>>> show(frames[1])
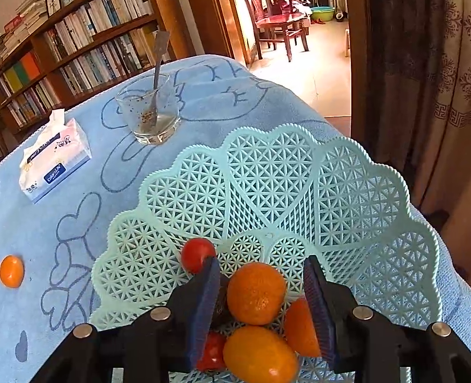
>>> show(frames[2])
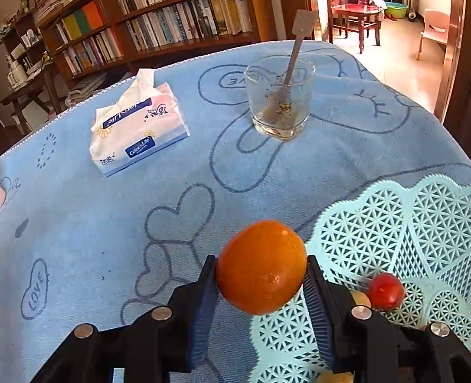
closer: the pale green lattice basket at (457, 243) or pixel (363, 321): pixel (363, 321)
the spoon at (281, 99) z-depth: 0.248 m
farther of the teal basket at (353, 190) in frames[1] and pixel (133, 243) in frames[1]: pixel (133, 243) in frames[1]
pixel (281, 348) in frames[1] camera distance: 0.123 m
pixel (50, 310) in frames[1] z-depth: 0.208 m
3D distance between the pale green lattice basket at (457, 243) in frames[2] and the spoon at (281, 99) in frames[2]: 0.202 m
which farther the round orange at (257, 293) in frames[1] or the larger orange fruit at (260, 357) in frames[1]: the round orange
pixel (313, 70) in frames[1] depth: 2.093 m
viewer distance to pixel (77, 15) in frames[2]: 1.237 m
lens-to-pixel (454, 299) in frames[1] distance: 0.111 m
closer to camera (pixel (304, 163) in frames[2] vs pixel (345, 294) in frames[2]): pixel (345, 294) in frames[2]
